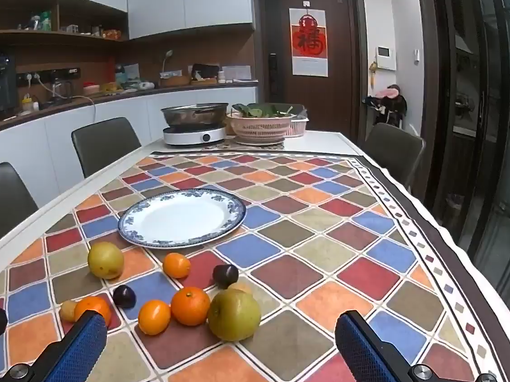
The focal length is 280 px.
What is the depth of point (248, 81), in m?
2.011
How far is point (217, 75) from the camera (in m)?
2.064
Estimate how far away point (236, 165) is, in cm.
74.7
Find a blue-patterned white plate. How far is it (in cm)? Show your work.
Position in the image: (180, 218)
Opposite edges: (119, 229), (245, 209)
Size in the image = √((245 - 119)² + (229 - 209)²) = 128 px
True size ≈ 21.4 cm
Distance from the camera = focal length · true size / size in the image = 280 · 21.4 / 128 = 46.8 cm
